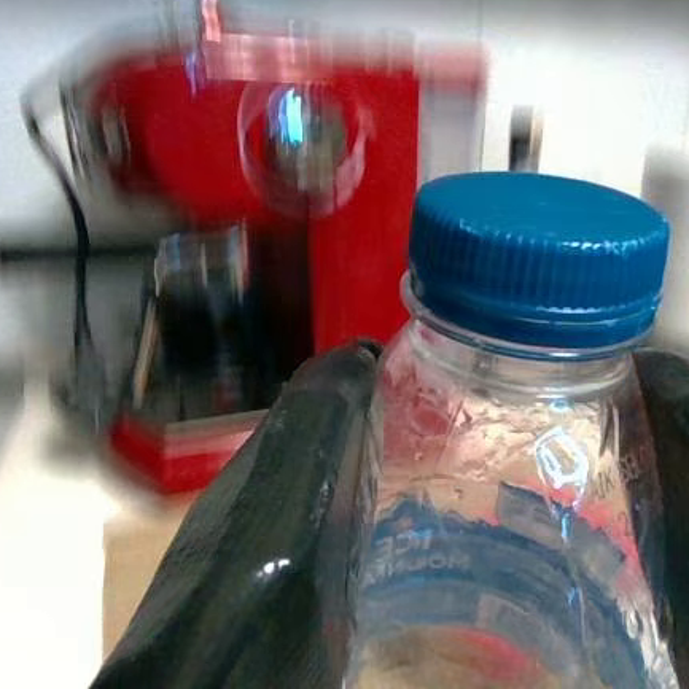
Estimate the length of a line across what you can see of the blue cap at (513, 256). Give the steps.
Real size ≈ 2.9 cm
Edge pixels: (410, 242), (662, 278)
Size in the image = sqrt((662 - 410)^2 + (278 - 242)^2) = 255 px
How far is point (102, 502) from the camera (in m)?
0.400
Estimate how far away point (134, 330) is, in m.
0.429
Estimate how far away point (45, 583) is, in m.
0.334
